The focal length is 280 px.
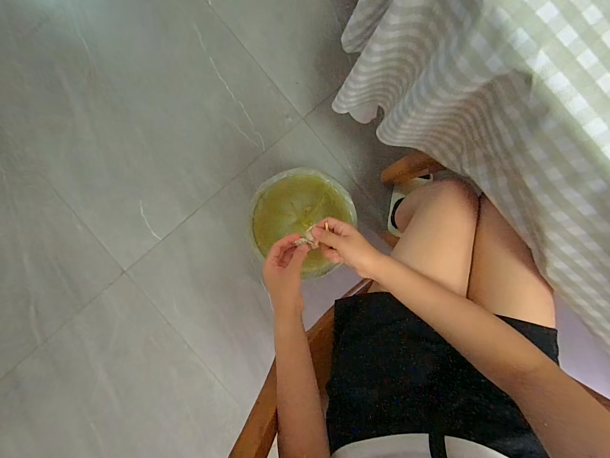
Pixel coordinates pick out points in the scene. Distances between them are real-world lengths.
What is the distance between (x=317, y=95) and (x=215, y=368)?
1.00m

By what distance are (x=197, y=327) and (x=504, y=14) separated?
1075 millimetres

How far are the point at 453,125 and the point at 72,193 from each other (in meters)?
1.22

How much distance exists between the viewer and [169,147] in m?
0.97

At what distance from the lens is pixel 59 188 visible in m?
1.01

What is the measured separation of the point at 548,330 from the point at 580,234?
0.20 m

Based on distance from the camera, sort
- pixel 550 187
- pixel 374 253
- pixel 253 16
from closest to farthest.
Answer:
pixel 550 187 < pixel 374 253 < pixel 253 16

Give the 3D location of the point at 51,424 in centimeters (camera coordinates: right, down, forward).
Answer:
(-93.8, 72.4, 103.2)

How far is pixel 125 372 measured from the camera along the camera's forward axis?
1.03 metres

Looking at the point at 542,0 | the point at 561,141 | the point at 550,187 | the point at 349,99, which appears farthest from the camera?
the point at 349,99

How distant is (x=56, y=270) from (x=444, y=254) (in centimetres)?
124.2

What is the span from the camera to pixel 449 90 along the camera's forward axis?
29.2 cm

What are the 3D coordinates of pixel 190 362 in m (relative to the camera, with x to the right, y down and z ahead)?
(-0.410, 0.479, 0.998)

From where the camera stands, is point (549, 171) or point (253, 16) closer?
point (549, 171)

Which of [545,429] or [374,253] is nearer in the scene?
[545,429]

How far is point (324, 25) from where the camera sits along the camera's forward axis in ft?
3.00

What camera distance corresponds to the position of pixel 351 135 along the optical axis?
924 millimetres

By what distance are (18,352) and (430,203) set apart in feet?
4.65

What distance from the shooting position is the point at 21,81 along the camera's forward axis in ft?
3.24

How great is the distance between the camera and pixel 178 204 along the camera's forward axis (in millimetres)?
962

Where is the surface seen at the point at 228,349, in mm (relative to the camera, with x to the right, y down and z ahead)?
(-268, 422, 976)

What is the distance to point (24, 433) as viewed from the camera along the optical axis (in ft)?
3.33

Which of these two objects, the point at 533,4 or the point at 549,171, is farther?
the point at 549,171
